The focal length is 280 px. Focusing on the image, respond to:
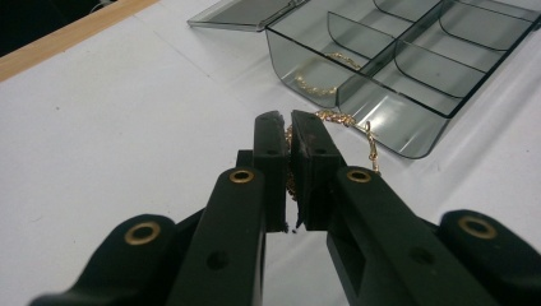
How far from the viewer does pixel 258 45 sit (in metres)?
0.240

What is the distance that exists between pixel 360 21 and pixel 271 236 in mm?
202

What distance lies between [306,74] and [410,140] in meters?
0.076

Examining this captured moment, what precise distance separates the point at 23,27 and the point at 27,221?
1.620 m

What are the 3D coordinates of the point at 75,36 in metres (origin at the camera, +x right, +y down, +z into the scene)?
(-0.236, -0.143, 0.329)

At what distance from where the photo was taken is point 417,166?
15.8 cm

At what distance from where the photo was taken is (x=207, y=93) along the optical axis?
214 mm

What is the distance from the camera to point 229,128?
7.56 inches

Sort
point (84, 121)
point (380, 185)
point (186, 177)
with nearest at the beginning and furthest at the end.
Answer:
point (380, 185)
point (186, 177)
point (84, 121)

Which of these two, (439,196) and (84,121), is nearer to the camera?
(439,196)

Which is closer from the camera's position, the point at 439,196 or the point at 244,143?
the point at 439,196

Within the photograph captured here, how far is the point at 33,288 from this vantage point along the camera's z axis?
147 millimetres

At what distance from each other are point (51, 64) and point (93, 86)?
7.1 centimetres

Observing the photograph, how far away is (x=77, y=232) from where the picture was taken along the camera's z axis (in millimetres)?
162

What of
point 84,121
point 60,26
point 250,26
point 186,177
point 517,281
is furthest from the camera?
point 60,26

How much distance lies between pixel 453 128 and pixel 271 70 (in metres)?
0.134

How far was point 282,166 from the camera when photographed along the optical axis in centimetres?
8.2

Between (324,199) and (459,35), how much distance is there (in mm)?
212

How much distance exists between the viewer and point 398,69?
0.656 feet

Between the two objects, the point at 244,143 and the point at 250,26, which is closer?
the point at 244,143

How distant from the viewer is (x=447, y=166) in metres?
0.156

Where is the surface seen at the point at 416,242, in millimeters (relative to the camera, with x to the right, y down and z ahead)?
(29, 17, 54)

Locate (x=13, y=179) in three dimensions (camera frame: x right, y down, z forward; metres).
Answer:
(-0.181, 0.017, 0.191)
